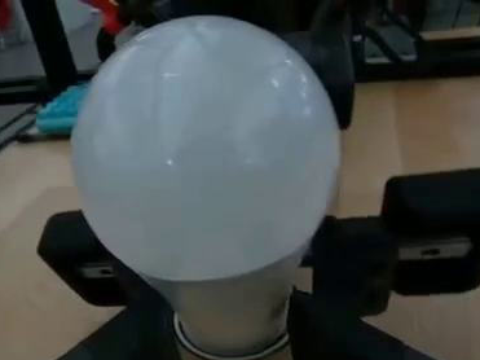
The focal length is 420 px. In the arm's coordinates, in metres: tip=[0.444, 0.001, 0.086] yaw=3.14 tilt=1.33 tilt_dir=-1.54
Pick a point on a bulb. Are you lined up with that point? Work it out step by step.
Bulb: at (205, 135)
Spot straight below the gripper: (223, 307)
Error right in the image ~ 0.001 m
Error up in the image ~ -0.008 m, ignoring height (the point only appears above the landing spot because of the viewpoint)
Image right, in the arm's axes = (cos(yaw), sin(yaw)) = (cos(3.14), sin(3.14)) = (-1.000, 0.002)
Image up, in the arm's axes = (-sin(yaw), cos(yaw)) = (-0.002, -1.000)
Move = error right * image right + error up * image up = 0.001 * (-1.000, 0.002) + (-0.008) * (-0.002, -1.000) = (-0.001, 0.008) m
New position = tip + move = (0.444, 0.001) + (-0.001, 0.008) = (0.443, 0.009) m
Distance to move = sqrt((-0.001)**2 + 0.008**2) = 0.008 m
Lined up (within 0.02 m)? 0.008 < 0.02, so yes
